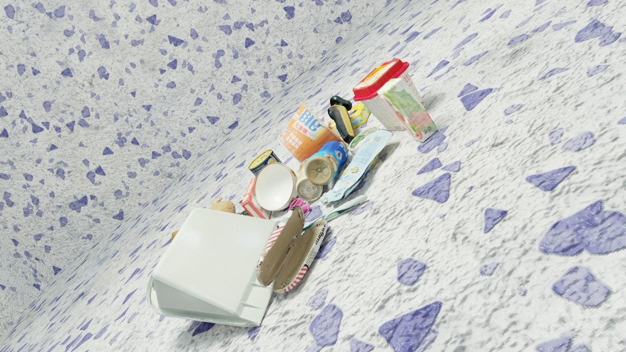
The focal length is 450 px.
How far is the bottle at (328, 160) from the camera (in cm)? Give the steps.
Opposite edges: (307, 179), (346, 146)
Physical size ≈ 11.0 cm
Size in the image = √((346 - 307)² + (179 - 146)²) = 51 px
Distance = focal length · physical size / size in the image = 450 · 11.0 / 51 = 97.1 cm
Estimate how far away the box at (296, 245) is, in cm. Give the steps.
Opposite edges: (302, 208), (261, 284)
Physical size ≈ 14.6 cm
Size in the image = √((302 - 261)² + (284 - 208)²) = 86 px
Distance = focal length · physical size / size in the image = 450 · 14.6 / 86 = 76.4 cm
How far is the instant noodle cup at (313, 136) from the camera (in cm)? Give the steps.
Opposite edges: (301, 103), (341, 141)
Physical size ≈ 13.9 cm
Size in the image = √((341 - 301)² + (141 - 103)²) = 55 px
Distance = focal length · physical size / size in the image = 450 · 13.9 / 55 = 113.7 cm
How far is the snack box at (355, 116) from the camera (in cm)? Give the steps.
Opposite edges: (332, 131), (368, 109)
Physical size ≈ 11.4 cm
Size in the image = √((368 - 332)² + (131 - 109)²) = 42 px
Distance = focal length · physical size / size in the image = 450 · 11.4 / 42 = 122.1 cm
